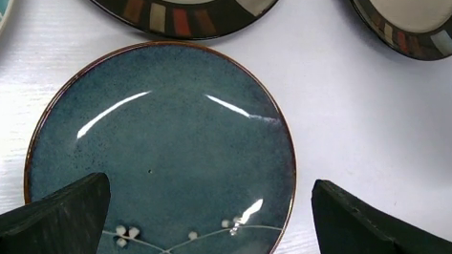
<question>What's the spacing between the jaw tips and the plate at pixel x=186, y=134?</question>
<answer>16.4 cm</answer>
